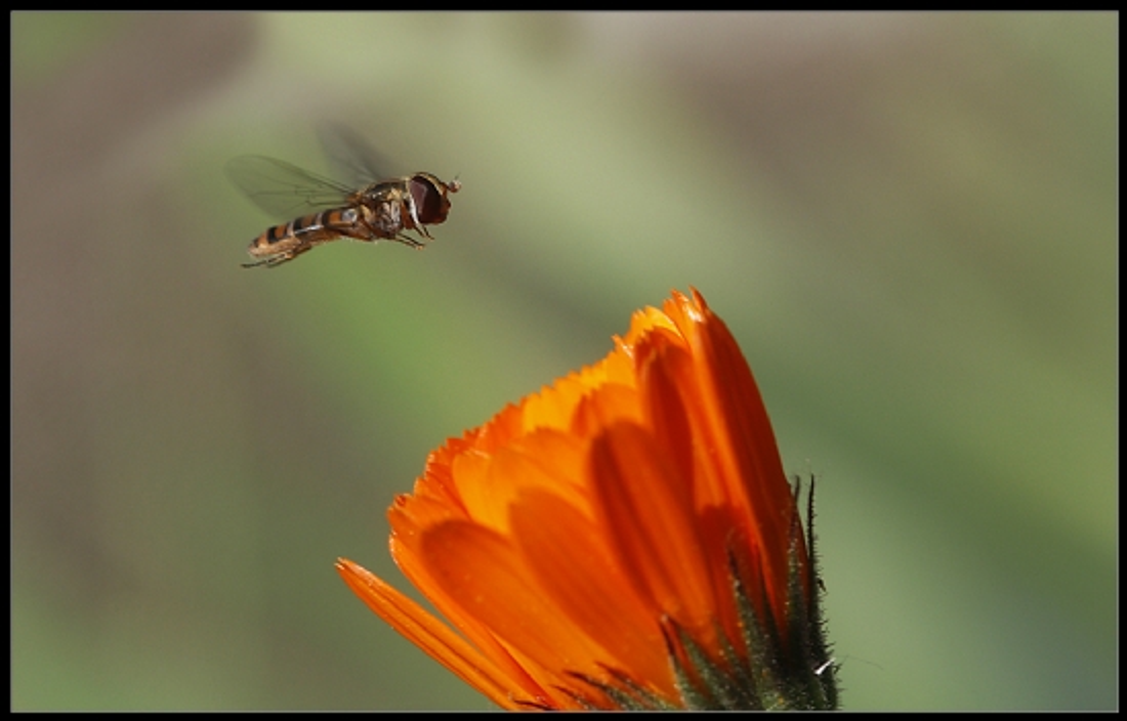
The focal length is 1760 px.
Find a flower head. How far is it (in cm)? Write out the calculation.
Pixel: (617, 537)
Endpoints: (347, 578), (798, 513)
Size in pixels = sqrt((798 - 347)^2 + (578 - 513)^2) = 456 px
Actual size: about 2.3 cm
Depth = focal length * actual size / size in pixels = 1760 * 2.3 / 456 = 8.9 cm
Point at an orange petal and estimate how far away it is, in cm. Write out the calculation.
Pixel: (652, 523)
Endpoints: (611, 427), (697, 631)
Size in pixels = sqrt((697 - 611)^2 + (631 - 427)^2) = 221 px
Actual size: about 1.1 cm
Depth = focal length * actual size / size in pixels = 1760 * 1.1 / 221 = 8.8 cm
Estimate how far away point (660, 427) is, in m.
0.085
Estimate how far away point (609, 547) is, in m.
0.085
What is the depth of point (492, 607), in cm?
8.7
